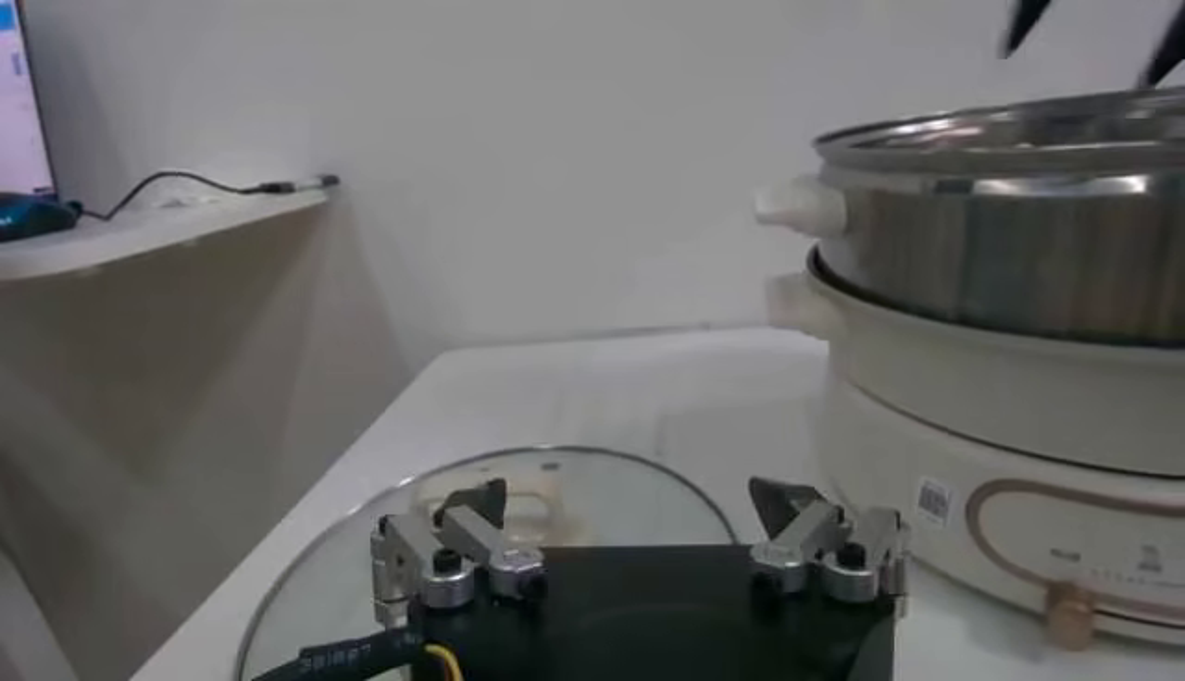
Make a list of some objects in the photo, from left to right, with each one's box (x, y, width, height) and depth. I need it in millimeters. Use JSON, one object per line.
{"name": "white shelf", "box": [0, 191, 326, 90], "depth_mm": 447}
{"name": "dark blue computer mouse", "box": [0, 192, 80, 50], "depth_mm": 511}
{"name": "glass pot lid", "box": [237, 446, 500, 235], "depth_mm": 343}
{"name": "stainless steel steamer pot", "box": [757, 89, 428, 257], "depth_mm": 226}
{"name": "white electric cooker", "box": [757, 91, 428, 559], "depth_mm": 251}

